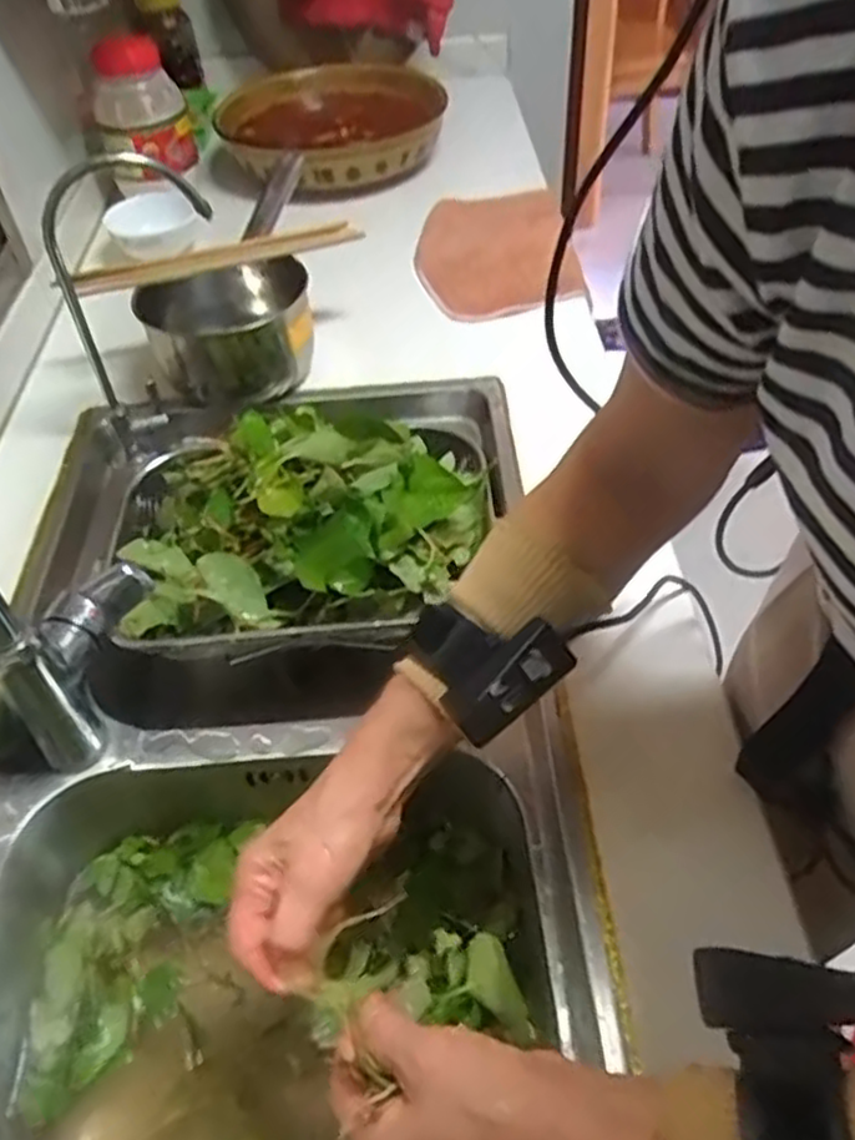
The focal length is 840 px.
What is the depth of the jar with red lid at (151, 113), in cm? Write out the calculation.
Edge pixels: (111, 35), (162, 189)
Actual size ≈ 20.1 cm
Size in pixels = √((162 - 111)² + (189 - 35)²) = 162 px
Depth = focal length × actual size / size in pixels = 840 × 20.1 / 162 = 104.2 cm
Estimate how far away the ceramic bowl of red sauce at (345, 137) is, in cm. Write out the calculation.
Edge pixels: (213, 127), (449, 100)
Actual size ≈ 32.8 cm
Size in pixels = √((449 - 213)² + (127 - 100)²) = 238 px
Depth = focal length × actual size / size in pixels = 840 × 32.8 / 238 = 115.8 cm
